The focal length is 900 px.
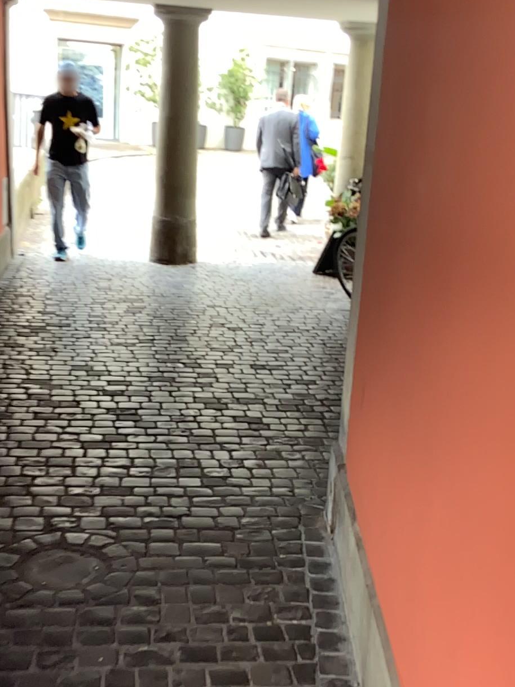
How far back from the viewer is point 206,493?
3.28 metres

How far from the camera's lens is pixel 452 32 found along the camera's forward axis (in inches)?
67.0

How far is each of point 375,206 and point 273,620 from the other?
1.17 m

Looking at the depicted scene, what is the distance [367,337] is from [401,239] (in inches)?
11.1

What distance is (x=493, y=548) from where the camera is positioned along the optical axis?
1.24 m

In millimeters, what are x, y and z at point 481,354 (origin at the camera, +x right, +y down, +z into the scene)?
(345, 17, 1383)

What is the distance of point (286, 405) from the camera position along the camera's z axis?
14.4ft

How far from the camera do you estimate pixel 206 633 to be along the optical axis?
2.39 m

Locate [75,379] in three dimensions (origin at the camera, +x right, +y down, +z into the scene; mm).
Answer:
(-926, 185, 4558)

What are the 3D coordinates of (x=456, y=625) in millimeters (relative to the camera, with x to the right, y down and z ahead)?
(315, 446, 1399)

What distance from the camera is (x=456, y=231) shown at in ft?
5.16

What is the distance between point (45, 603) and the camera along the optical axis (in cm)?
246

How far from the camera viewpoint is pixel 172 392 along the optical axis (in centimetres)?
446

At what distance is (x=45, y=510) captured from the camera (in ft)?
9.93
